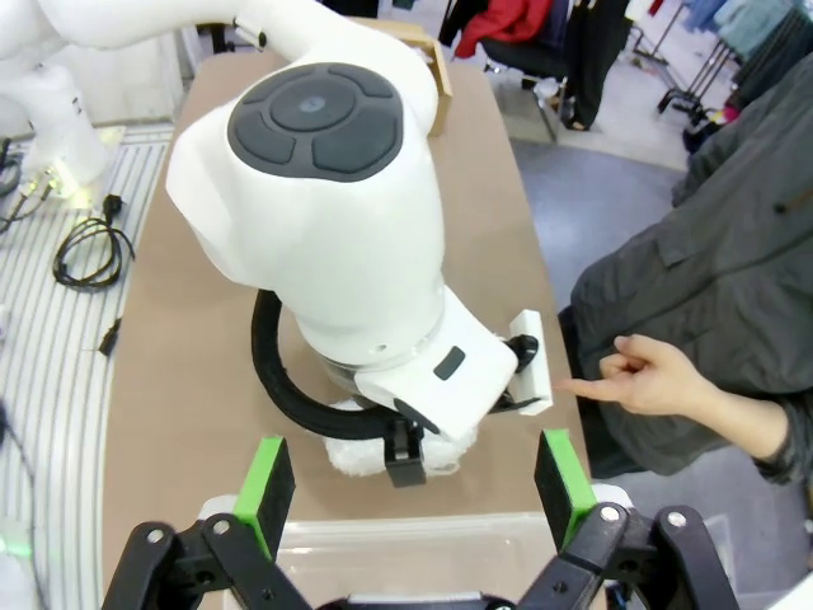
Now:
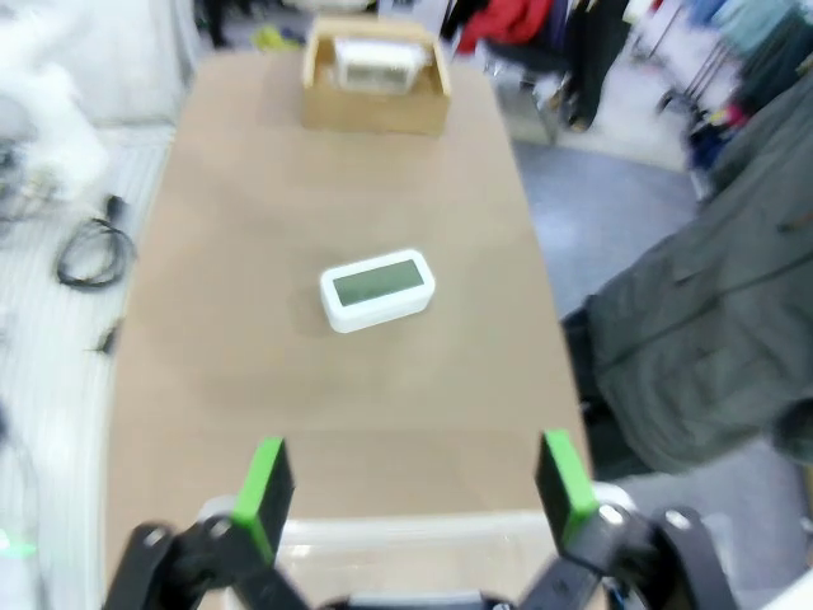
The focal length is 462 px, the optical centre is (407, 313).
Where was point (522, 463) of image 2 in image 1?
[523, 463]
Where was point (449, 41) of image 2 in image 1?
[448, 40]
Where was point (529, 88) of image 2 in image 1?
[530, 86]
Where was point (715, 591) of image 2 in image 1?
on the gripper
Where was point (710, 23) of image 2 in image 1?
[711, 24]
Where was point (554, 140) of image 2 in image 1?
[555, 138]
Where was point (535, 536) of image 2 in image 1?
[535, 539]
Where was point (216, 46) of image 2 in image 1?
[217, 48]
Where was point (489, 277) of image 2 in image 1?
[490, 277]
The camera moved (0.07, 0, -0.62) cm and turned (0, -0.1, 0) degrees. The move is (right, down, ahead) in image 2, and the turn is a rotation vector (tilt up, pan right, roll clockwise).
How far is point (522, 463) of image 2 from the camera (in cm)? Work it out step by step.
In image 1: (523, 463)
Lens distortion: too large to triangulate
Estimated depth ~ 53.3 cm
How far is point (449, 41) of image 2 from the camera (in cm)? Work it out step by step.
In image 1: (448, 40)
Lens distortion: too large to triangulate
Estimated depth ~ 213.7 cm
